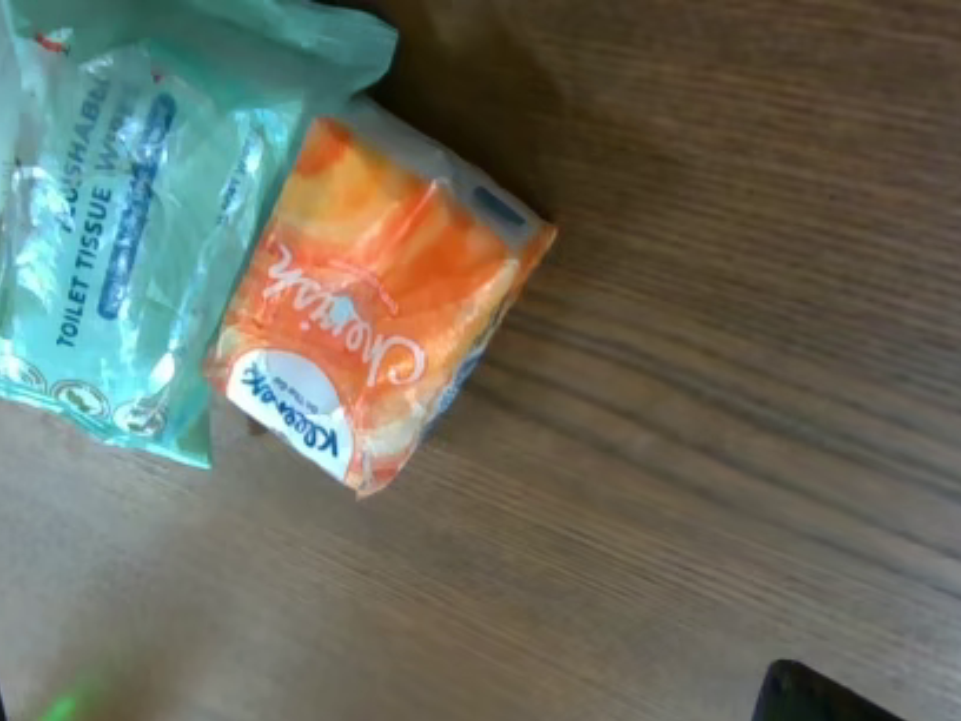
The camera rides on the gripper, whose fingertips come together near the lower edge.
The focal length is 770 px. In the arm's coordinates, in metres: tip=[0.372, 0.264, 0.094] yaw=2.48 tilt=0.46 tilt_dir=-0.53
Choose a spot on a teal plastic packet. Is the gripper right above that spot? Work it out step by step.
Teal plastic packet: at (175, 86)
Going straight down, the gripper lands at: (567, 393)
Gap right in the image ≈ -0.076 m
Gap up in the image ≈ 0.064 m
Image right, in the arm's axes = (cos(yaw), sin(yaw)) = (cos(2.48), sin(2.48)) = (-0.789, 0.614)
Image up, in the arm's axes = (-sin(yaw), cos(yaw)) = (-0.614, -0.789)
Move = gap right · image right + gap up · image up = -0.076 · (-0.789, 0.614) + 0.064 · (-0.614, -0.789) = (0.021, -0.097) m
Target = tip + move = (0.372, 0.264) + (0.021, -0.097) = (0.393, 0.167) m
Length of the move = √(0.021² + (-0.097)²) = 0.099 m
Lined up (within 0.02 m)? 0.099 ≥ 0.02, so no
